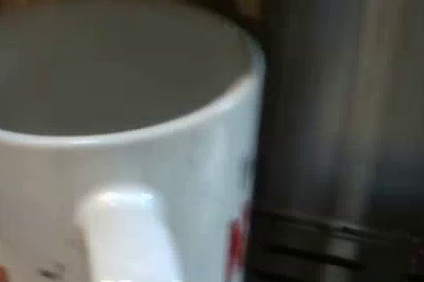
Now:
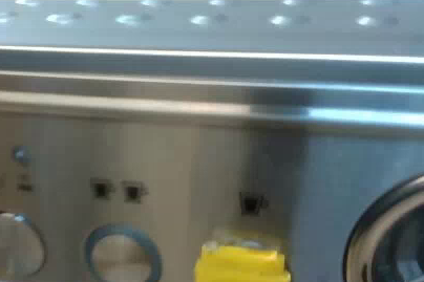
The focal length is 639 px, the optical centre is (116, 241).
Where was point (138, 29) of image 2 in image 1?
out of view
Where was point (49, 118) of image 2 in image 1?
out of view
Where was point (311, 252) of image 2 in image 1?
out of view
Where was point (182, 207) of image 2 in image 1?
out of view
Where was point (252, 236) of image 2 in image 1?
out of view
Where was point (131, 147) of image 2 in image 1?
out of view
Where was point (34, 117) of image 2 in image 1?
out of view
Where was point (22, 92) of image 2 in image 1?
out of view
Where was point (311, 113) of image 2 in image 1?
out of view
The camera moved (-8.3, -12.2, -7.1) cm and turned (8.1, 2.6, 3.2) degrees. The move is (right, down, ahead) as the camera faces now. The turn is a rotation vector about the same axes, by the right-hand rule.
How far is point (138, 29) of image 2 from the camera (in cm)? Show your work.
Same point in image 1: out of view, so can't triangulate
Depth ≈ 14.4 cm
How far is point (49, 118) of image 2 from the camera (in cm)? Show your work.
Same point in image 1: out of view, so can't triangulate
Depth ≈ 14.6 cm
